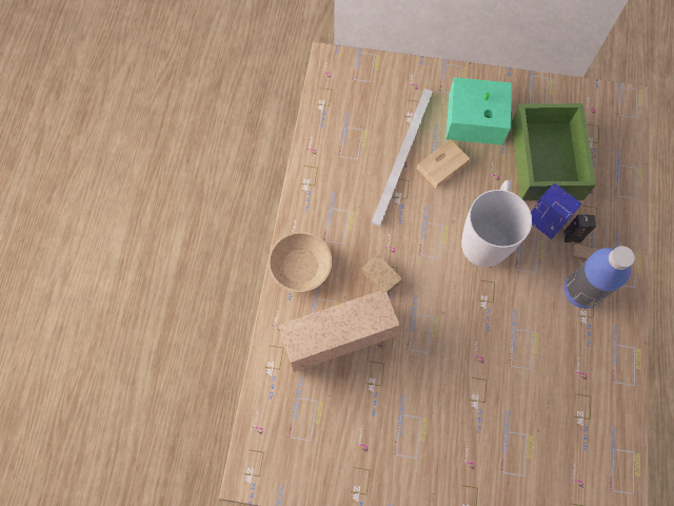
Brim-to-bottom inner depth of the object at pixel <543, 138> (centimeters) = 5.0
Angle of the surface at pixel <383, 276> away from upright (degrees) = 90
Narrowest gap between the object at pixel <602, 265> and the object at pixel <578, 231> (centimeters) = 5.0
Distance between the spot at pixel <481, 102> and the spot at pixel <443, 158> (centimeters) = 11.0
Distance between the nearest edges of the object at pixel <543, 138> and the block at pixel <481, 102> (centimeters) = 1.4
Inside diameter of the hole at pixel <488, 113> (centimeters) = 1.7
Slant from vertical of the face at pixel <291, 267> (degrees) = 90
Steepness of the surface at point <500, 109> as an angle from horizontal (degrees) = 0
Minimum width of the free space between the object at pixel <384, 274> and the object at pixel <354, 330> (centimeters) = 1.0
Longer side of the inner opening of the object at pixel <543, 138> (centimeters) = 13.5
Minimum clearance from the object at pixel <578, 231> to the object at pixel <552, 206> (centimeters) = 0.6
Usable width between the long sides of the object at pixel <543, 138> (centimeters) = 9.0
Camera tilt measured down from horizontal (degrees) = 70
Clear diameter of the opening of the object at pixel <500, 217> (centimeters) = 8.8
